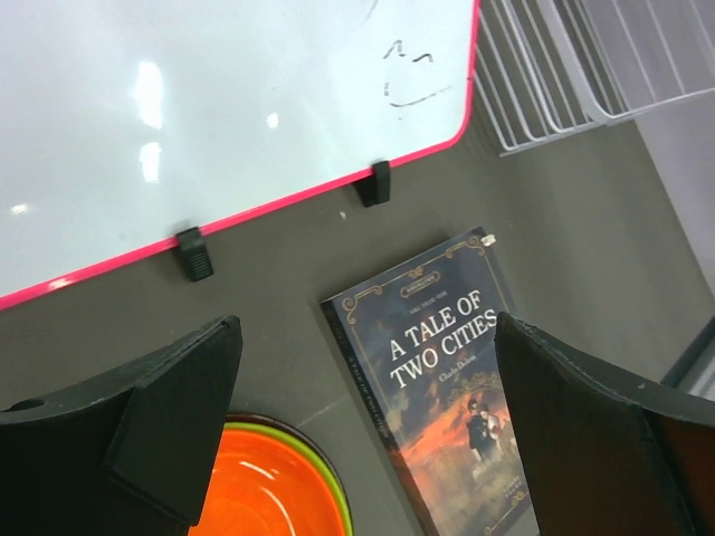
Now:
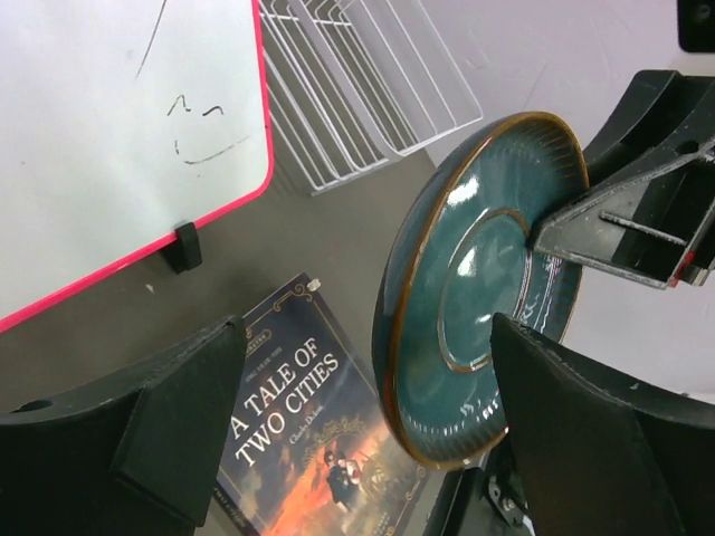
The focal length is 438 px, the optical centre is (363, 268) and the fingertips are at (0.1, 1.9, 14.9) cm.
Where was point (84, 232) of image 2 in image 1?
[302, 154]
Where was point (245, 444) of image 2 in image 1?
[399, 368]
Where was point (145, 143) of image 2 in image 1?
[360, 82]
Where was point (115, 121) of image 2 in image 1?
[341, 60]
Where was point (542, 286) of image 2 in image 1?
out of view
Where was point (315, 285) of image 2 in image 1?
[490, 240]
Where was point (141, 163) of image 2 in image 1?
[354, 100]
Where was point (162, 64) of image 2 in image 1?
[388, 10]
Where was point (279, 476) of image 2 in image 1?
[425, 405]
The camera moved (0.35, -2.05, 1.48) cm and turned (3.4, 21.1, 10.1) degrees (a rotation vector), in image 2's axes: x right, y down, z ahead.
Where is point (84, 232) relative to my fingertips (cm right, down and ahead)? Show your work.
Match in image 1: (302, 154)
Lens distortion: small
With the camera's turn undone = (302, 154) rotated by (-3.4, -21.1, -10.1) degrees = (102, 197)
Disparity in y = 197 - 232 = -35 px
Pixels from centre = 197 - 268 = -71 px
Depth = (focal length * move down - pixels from centre * move ahead) / disparity = (438 * (-2.05) - (-71) * 1.48) / (-35) = (-897.9 - (-105.08)) / (-35) = -792.82 / (-35) = 22.7 cm
Right of the camera ≈ -14.7 cm
Down from the camera ≈ -1.9 cm
From the fingertips = (right, down, depth) - fingertips = (-14.7, -1.9, 22.7) - (0.1, 1.9, 14.9) = (-14.8, -3.8, 7.8) cm
Would closing now pinch that exact spot? no
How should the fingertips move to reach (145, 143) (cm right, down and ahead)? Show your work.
Match in image 1: (360, 82)
Lens distortion: small
With the camera's turn undone = (360, 82) rotated by (-3.4, -21.1, -10.1) degrees = (160, 116)
Disparity in y = 116 - 143 = -27 px
Pixels from centre = 116 - 268 = -152 px
Depth = (focal length * move down - pixels from centre * move ahead) / disparity = (438 * (-2.05) - (-152) * 1.48) / (-27) = (-897.9 - (-224.96)) / (-27) = -672.94 / (-27) = 24.9 cm
Right of the camera = (x - centre x) * depth / focal length = (145 - 363) * 24.9 / 438 = -12.4 cm
Down from the camera = (y - centre y) * depth / focal length = (143 - 268) * 24.9 / 438 = -7.1 cm
From the fingertips = (right, down, depth) - fingertips = (-12.4, -7.1, 24.9) - (0.1, 1.9, 14.9) = (-12.5, -9.0, 10.0) cm
Would closing now pinch that exact spot? no
